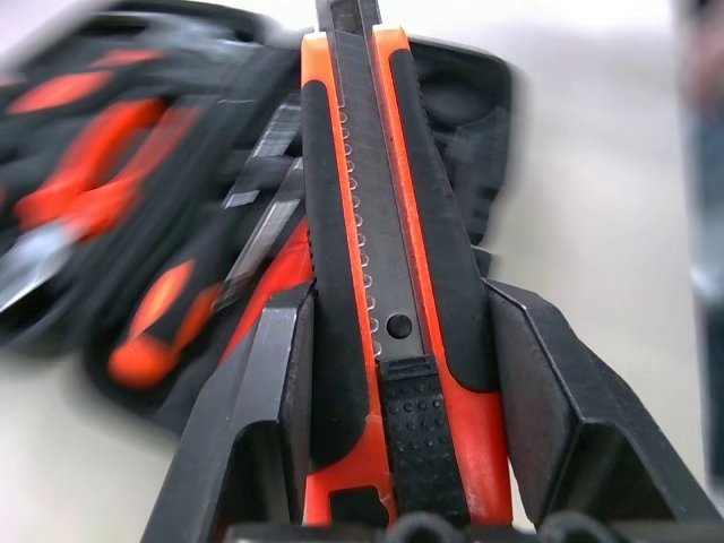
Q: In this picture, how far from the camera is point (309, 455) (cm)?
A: 7.7
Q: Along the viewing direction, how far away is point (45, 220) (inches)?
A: 8.0
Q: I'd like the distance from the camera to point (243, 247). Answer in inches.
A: 7.9
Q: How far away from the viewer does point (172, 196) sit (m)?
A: 0.207
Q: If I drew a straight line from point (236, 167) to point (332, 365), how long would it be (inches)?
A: 6.7
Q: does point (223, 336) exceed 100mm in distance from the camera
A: Yes.
